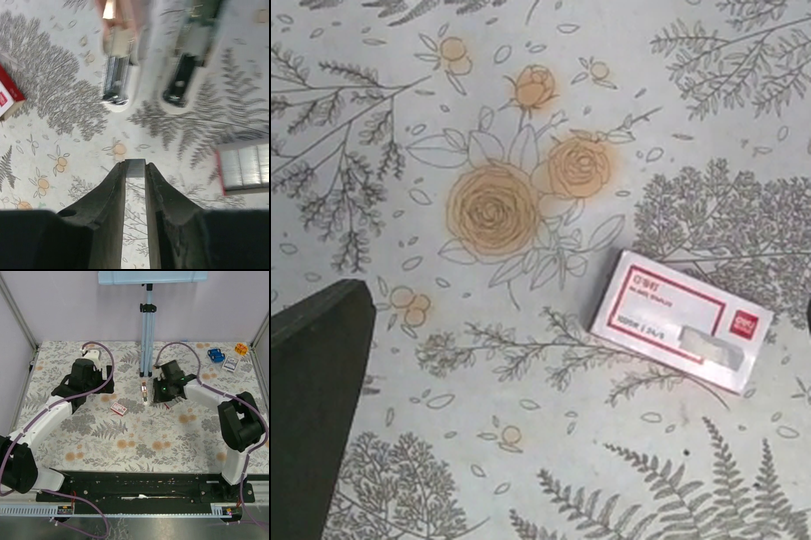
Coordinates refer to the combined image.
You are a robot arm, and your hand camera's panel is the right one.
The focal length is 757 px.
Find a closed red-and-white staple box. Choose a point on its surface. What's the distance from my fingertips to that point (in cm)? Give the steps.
Where the fingertips would meet: at (594, 287), depth ≈ 14.9 cm
Closed red-and-white staple box: at (682, 323), depth ≈ 30.7 cm
Forward = object depth − fingertip depth = 30.7 − 14.9 = 15.8 cm
Right of the fingertips ≈ 3.3 cm
Down from the fingertips ≈ 3.5 cm
Total distance = √(forward² + right² + down²) = √(15.8² + 3.3² + 3.5²) = 16.5 cm
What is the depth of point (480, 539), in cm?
30.2
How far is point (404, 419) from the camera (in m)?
0.304
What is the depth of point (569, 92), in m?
0.329
